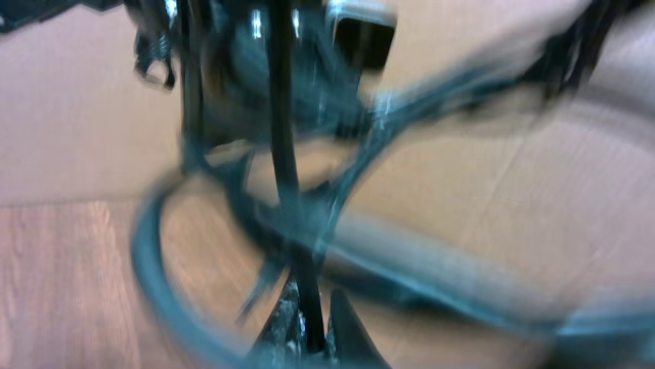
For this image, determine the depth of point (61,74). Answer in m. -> 0.729m
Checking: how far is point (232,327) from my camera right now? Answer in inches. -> 25.5in
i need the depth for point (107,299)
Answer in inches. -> 24.7in
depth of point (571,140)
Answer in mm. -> 393mm
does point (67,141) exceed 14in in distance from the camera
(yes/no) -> yes
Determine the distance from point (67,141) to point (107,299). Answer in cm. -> 42.1cm
